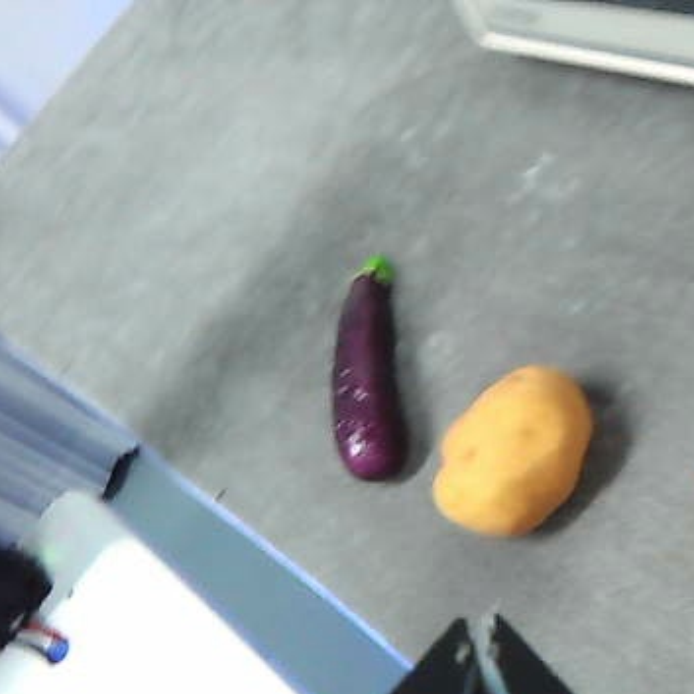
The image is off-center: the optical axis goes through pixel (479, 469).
Input: Give the position of the eggplant in the camera frame (x right, y down, z forward), in inches.
Output: (-2.3, -0.8, 18.9)
